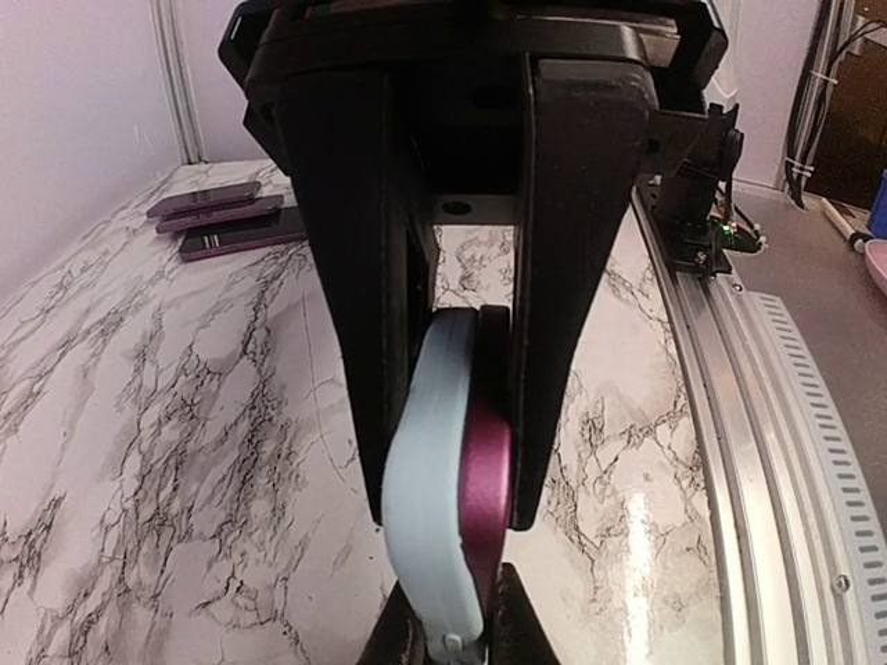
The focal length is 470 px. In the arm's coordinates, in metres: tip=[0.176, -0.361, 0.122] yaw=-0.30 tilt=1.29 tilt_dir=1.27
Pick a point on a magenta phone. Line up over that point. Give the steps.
Magenta phone: at (488, 464)
Going straight down, the gripper lands at: (456, 585)
Offset right in the image ≈ 0.004 m
Offset up in the image ≈ 0.004 m
Image right, in the arm's axes = (cos(yaw), sin(yaw)) = (cos(-0.30), sin(-0.30)) = (0.955, -0.296)
Image up, in the arm's axes = (-sin(yaw), cos(yaw)) = (0.296, 0.955)
Move = offset right × image right + offset up × image up = 0.004 × (0.955, -0.296) + 0.004 × (0.296, 0.955) = (0.005, 0.003) m
Goal = tip + move = (0.176, -0.361) + (0.005, 0.003) = (0.181, -0.358) m
Length of the move = √(0.005² + 0.003²) = 0.006 m
Lined up to begin with (within 0.02 m)? 0.006 < 0.02, so yes
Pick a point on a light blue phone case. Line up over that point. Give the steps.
Light blue phone case: at (423, 471)
Going straight down, the gripper lands at: (456, 585)
Offset right in the image ≈ -0.005 m
Offset up in the image ≈ 0.000 m
Image right, in the arm's axes = (cos(yaw), sin(yaw)) = (cos(-0.30), sin(-0.30)) = (0.955, -0.296)
Image up, in the arm's axes = (-sin(yaw), cos(yaw)) = (0.296, 0.955)
Move = offset right × image right + offset up × image up = -0.005 × (0.955, -0.296) + 0.000 × (0.296, 0.955) = (-0.005, 0.001) m
Goal = tip + move = (0.176, -0.361) + (-0.005, 0.001) = (0.171, -0.360) m
Length of the move = √((-0.005)² + 0.001²) = 0.005 m
Lined up to begin with (within 0.02 m)? 0.005 < 0.02, so yes
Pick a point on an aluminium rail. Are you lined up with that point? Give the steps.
Aluminium rail: at (776, 416)
Going straight down, the gripper lands at: (456, 585)
Offset right in the image ≈ 0.220 m
Offset up in the image ≈ 0.133 m
Image right, in the arm's axes = (cos(yaw), sin(yaw)) = (cos(-0.30), sin(-0.30)) = (0.955, -0.296)
Image up, in the arm's axes = (-sin(yaw), cos(yaw)) = (0.296, 0.955)
Move = offset right × image right + offset up × image up = 0.220 × (0.955, -0.296) + 0.133 × (0.296, 0.955) = (0.249, 0.062) m
Goal = tip + move = (0.176, -0.361) + (0.249, 0.062) = (0.425, -0.299) m
Length of the move = √(0.249² + 0.062²) = 0.257 m
Lined up (within 0.02 m)? 0.257 ≥ 0.02, so no
